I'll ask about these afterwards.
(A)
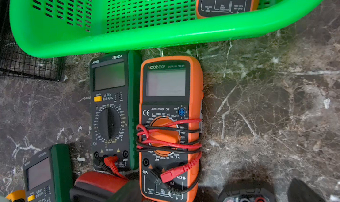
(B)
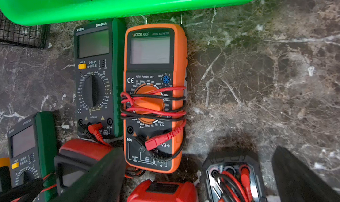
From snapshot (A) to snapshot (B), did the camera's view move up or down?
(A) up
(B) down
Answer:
(B) down
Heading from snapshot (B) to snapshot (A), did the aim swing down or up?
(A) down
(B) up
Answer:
(B) up
